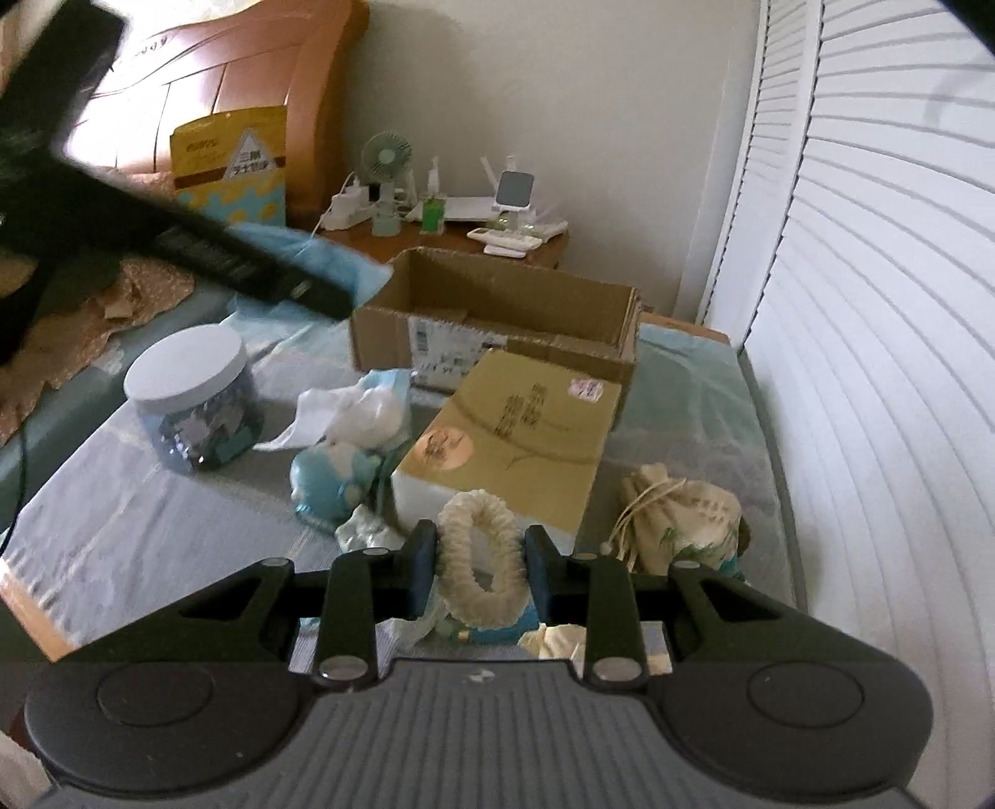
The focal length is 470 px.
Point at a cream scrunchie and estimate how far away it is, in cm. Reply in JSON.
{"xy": [478, 608], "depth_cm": 12.4}
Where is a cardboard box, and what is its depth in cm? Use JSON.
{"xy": [523, 430], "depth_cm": 25.0}
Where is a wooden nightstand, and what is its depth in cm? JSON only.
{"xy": [409, 234], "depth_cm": 85.2}
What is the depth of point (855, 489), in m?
0.22
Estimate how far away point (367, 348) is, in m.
0.36
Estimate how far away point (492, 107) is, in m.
0.84
